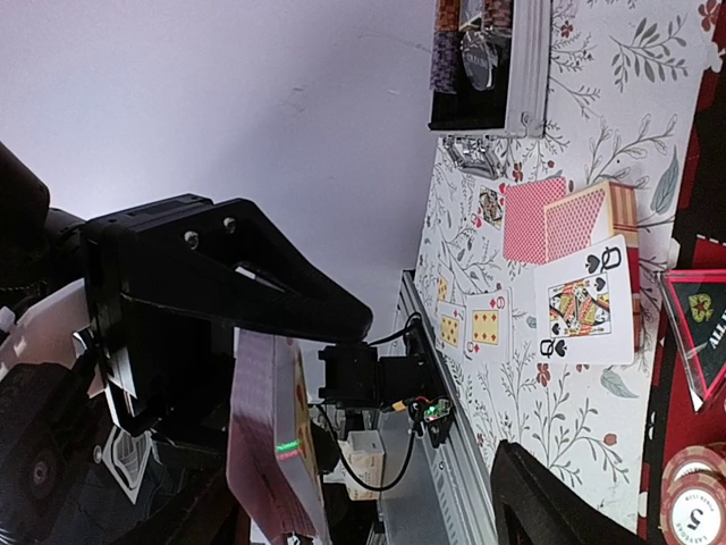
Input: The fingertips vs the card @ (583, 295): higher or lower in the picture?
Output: Lower
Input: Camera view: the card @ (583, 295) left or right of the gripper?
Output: Right
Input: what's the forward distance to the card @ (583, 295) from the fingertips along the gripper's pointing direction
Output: 10.2 cm
